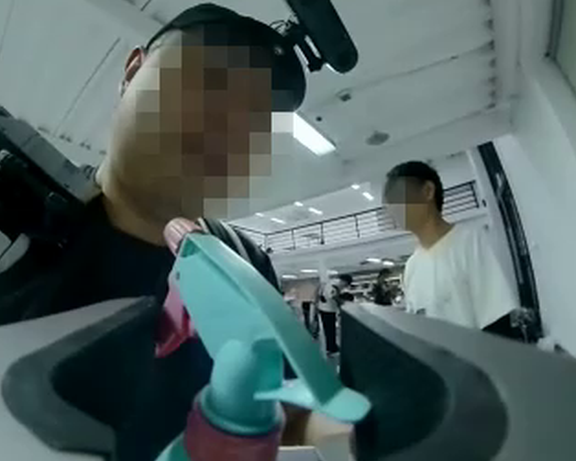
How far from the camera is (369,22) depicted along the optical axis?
149.0cm

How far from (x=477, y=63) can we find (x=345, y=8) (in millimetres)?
1354

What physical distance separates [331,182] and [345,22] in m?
2.22

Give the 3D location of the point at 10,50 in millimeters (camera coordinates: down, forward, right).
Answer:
(-1218, 1127, -2020)

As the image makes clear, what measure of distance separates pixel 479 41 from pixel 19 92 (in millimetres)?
3901

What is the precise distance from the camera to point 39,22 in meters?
1.02

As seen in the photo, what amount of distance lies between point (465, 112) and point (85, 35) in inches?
138.61

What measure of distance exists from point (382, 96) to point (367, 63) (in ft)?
1.53

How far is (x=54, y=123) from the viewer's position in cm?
203.5

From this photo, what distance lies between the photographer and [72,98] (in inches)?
69.18

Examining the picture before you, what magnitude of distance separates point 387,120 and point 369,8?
1357 mm

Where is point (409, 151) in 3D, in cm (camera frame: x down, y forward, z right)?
(-86.3, 306.6, 143.9)

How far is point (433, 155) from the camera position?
2.94m

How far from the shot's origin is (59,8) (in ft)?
3.23

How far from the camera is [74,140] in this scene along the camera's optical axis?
234.9 centimetres

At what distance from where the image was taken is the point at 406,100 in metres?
2.32

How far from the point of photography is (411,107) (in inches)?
96.10

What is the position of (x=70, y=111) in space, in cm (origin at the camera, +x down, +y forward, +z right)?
(-102.6, 191.0, -199.7)
